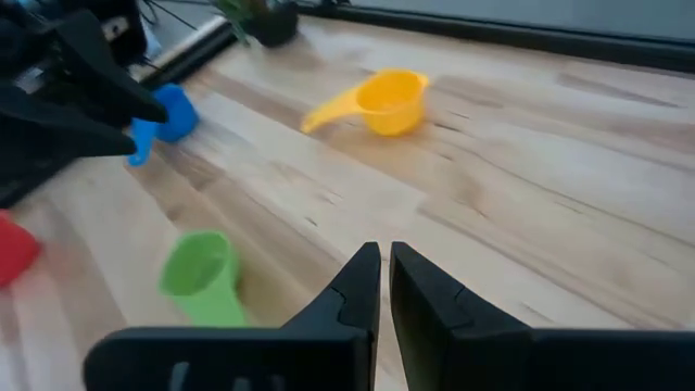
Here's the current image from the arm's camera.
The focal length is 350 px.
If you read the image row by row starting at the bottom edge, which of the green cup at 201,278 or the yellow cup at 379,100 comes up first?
the green cup
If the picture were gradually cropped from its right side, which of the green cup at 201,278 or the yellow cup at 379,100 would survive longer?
the green cup
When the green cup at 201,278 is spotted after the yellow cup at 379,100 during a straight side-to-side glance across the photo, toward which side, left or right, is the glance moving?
left
